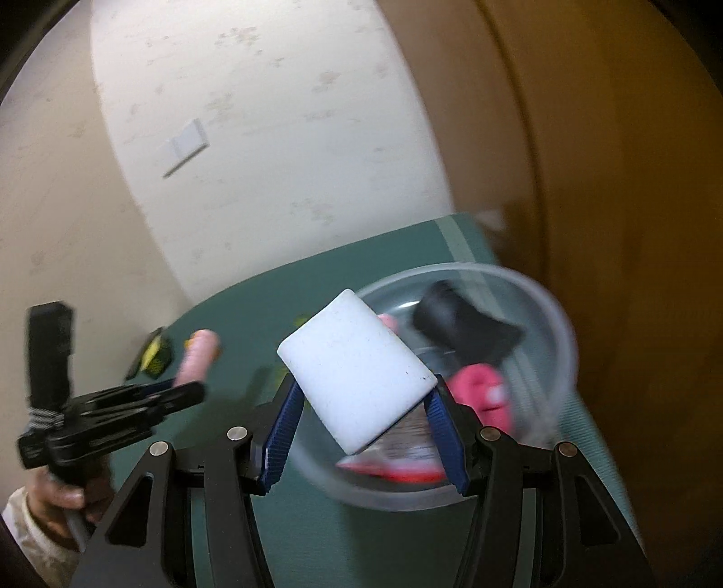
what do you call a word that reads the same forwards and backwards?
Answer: it's called a palindrome.
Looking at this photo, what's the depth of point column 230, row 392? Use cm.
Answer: About 28.5 centimetres.
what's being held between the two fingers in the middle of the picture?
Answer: a white block
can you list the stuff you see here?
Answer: white block, clear bowl, black and pink objects, pink cylinder, green table, grippers, hand, light switch
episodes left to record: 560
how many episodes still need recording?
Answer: there are 560 episodes left to record.
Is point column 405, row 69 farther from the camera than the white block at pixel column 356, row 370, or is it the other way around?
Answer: Point column 405, row 69.
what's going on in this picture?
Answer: a gripper is holding a white block in front of a clear bowl of objects on a green table, while a hand holds another black device on the left.
